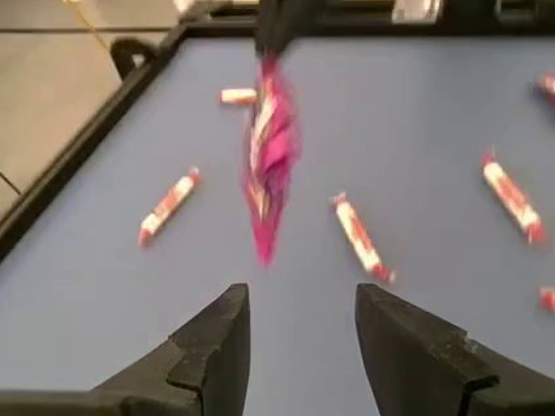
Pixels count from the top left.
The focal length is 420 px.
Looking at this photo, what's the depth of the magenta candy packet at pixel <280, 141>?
About 0.173m

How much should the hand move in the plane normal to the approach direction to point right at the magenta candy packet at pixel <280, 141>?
Left by 0.004m and up by 0.033m

